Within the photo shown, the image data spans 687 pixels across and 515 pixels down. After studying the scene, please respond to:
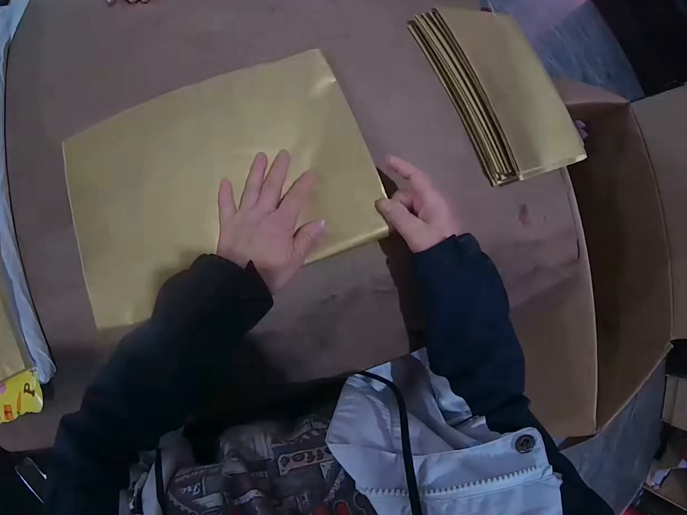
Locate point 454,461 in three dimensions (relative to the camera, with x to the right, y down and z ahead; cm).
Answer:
(7.5, 12.8, 17.9)

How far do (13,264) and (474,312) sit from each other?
52.3 cm

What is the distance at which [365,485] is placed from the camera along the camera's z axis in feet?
0.548

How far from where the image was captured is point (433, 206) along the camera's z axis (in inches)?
12.30

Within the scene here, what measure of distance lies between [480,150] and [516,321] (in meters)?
0.318

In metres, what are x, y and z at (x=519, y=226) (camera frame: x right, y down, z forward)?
(0.245, -0.045, 0.423)

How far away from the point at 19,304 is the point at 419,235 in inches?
17.93

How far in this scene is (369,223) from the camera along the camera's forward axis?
1.185 feet

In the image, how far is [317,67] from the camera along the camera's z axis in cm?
36.3

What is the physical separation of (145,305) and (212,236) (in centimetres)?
10.7

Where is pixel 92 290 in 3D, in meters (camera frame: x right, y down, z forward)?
(-0.281, 0.035, 0.304)

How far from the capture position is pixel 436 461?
0.183 metres

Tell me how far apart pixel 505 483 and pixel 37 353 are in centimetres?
46.3

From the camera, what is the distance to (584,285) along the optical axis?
456 millimetres

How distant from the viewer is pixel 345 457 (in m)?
0.187

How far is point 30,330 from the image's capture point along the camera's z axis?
0.260 meters

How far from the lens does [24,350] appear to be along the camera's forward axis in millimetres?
237
